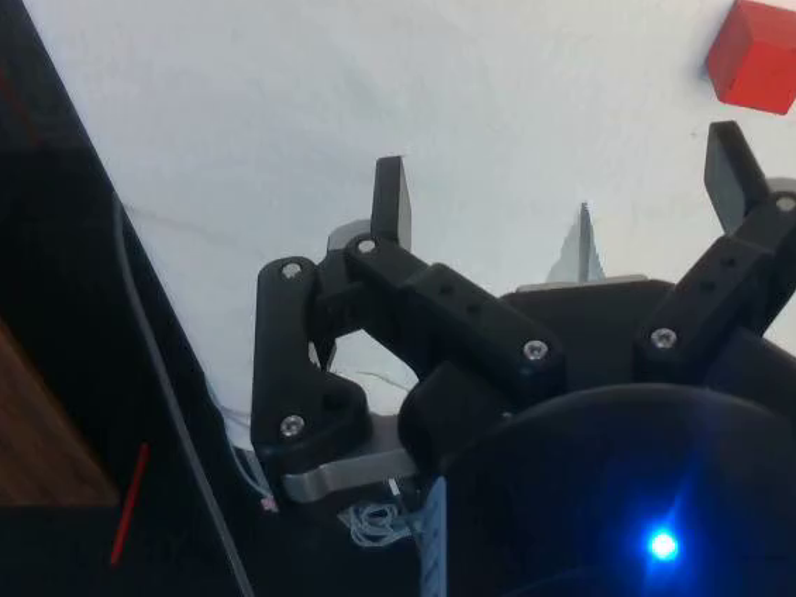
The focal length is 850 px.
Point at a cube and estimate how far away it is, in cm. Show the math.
Location: (761, 55)
Opposite edges: (750, 107), (776, 6)
Size in the image = √((776 - 750)² + (107 - 6)²) = 104 px
Real size ≈ 6.8 cm
Distance = focal length · real size / size in the image = 850 · 6.8 / 104 = 55.6 cm
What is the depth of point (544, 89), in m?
0.621
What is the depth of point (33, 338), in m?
1.238
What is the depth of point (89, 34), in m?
0.596
